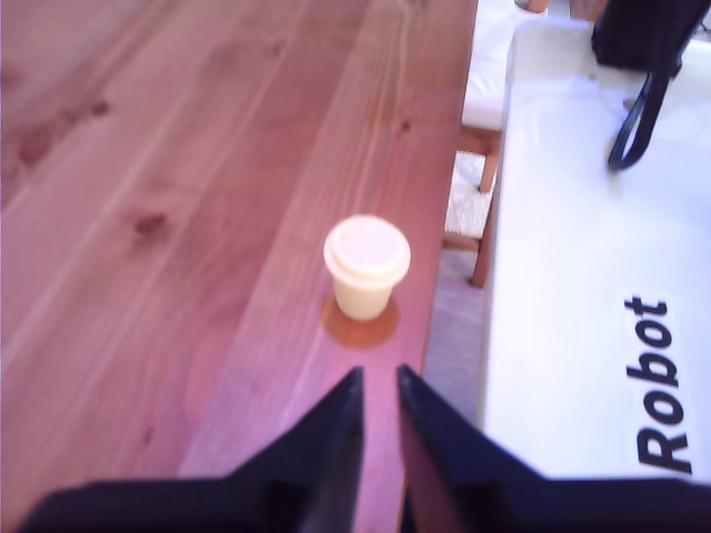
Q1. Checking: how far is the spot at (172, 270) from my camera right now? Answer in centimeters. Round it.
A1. approx. 25 cm

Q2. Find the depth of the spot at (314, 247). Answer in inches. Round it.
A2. approx. 10 in

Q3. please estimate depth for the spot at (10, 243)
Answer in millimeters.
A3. approx. 249 mm

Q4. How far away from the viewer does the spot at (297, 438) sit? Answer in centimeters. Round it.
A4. approx. 9 cm

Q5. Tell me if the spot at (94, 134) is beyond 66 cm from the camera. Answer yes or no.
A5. no

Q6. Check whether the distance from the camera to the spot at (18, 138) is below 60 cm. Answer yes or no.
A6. yes

